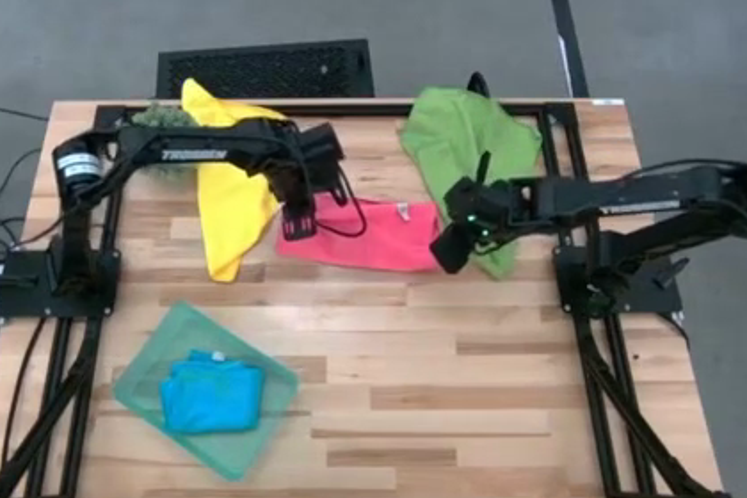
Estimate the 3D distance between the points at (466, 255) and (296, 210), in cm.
28.9
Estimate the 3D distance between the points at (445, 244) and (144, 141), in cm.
47.7
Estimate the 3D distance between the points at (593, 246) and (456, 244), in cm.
22.6
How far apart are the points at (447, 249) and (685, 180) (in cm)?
33.9
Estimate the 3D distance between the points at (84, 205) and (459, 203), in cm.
51.4
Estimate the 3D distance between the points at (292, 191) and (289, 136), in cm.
10.9
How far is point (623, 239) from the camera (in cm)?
88.1
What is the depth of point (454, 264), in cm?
89.6
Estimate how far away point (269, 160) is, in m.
0.803
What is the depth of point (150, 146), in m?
0.716
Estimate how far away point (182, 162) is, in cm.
76.1
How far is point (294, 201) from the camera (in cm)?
96.3
